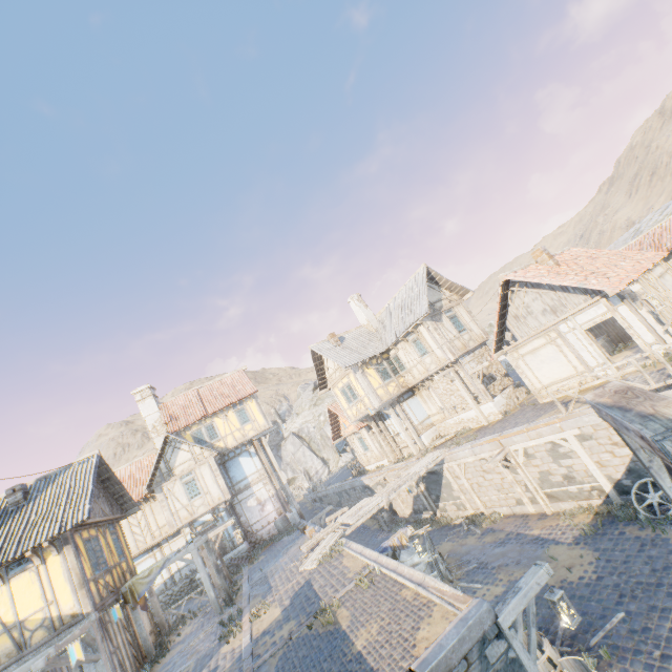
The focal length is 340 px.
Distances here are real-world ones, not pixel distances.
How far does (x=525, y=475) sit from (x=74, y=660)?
16.0m

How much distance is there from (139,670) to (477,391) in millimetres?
19562

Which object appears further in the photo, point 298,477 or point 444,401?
point 298,477

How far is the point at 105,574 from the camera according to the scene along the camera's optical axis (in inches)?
535

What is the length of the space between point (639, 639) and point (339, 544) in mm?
9039

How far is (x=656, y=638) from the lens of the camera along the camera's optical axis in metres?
7.20

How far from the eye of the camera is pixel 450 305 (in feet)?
71.4

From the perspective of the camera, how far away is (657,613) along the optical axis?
767 centimetres

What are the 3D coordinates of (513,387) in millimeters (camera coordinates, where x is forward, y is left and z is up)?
(20078, -10635, -3106)

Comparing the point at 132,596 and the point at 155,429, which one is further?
the point at 155,429

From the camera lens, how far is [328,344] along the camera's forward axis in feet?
79.2

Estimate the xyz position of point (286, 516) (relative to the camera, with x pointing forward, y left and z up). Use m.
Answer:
(23.44, 3.48, -12.56)

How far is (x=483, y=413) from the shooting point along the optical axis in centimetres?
1931

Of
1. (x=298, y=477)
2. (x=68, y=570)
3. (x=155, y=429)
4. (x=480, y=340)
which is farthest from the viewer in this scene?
(x=298, y=477)

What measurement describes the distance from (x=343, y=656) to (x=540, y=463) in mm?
10741

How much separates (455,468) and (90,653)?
16.1 metres

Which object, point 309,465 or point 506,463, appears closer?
point 506,463

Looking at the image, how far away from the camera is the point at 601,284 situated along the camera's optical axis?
12.8 meters

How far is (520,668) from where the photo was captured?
5672mm

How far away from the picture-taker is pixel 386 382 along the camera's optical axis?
2241 centimetres

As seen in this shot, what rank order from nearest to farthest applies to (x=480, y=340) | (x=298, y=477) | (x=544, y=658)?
1. (x=544, y=658)
2. (x=480, y=340)
3. (x=298, y=477)

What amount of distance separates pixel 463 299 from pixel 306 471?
46709 mm

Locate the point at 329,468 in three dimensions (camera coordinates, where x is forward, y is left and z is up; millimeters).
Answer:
(58219, 1183, -23015)
